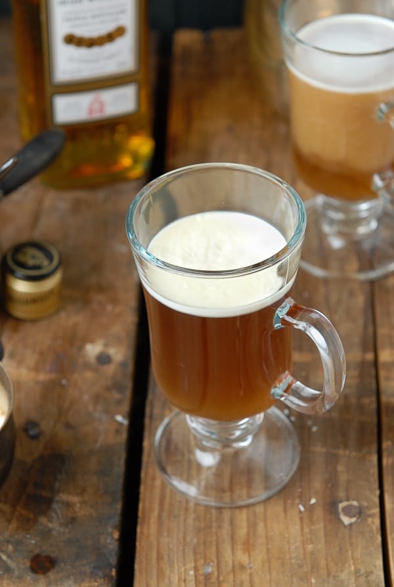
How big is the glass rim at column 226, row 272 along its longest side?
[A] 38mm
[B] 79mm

B

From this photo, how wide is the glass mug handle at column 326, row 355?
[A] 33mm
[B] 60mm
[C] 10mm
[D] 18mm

A

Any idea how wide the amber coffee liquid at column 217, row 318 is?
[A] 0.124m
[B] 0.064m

B

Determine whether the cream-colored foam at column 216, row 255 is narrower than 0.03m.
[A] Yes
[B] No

B

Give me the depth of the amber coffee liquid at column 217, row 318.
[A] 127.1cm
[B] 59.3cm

B

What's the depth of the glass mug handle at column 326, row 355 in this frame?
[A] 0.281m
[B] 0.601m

B

